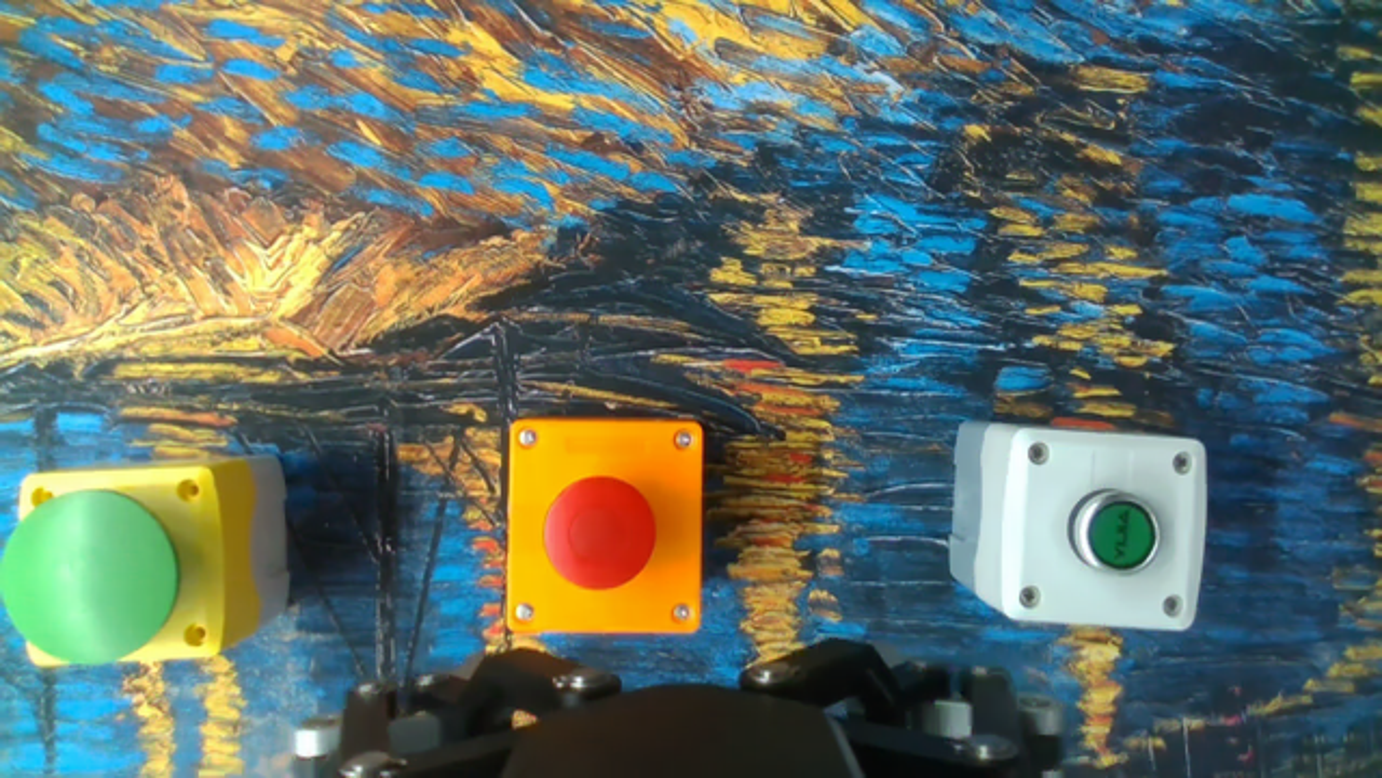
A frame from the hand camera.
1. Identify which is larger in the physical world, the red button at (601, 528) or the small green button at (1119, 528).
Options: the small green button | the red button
the red button
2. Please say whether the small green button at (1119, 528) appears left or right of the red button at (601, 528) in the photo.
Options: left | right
right
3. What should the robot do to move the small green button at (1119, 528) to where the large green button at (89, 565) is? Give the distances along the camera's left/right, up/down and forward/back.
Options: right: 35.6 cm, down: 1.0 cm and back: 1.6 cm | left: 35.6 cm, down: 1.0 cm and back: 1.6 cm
left: 35.6 cm, down: 1.0 cm and back: 1.6 cm
